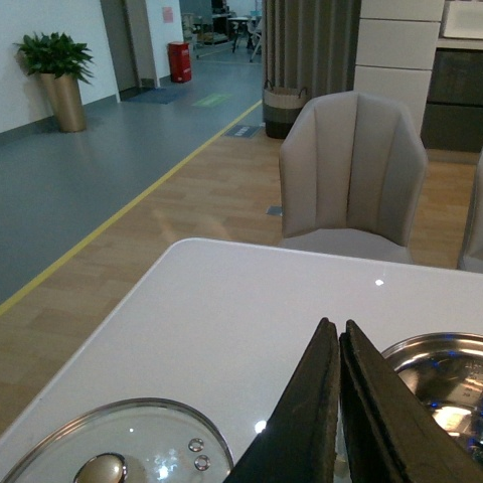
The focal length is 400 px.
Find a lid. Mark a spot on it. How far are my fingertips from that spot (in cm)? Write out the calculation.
Where the fingertips would meet: at (336, 332), depth ≈ 10.2 cm
Lid: at (148, 438), depth ≈ 45.6 cm
Forward = object depth - fingertip depth = 45.6 - 10.2 = 35.4 cm
Right of the fingertips ≈ -18.4 cm
Down from the fingertips ≈ 19.6 cm
Distance = sqrt(forward^2 + right^2 + down^2) = sqrt(35.4^2 + (-18.4)^2 + 19.6^2) = 44.5 cm
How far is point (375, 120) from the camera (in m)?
1.336
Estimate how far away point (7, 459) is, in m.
0.434
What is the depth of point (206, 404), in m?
0.504
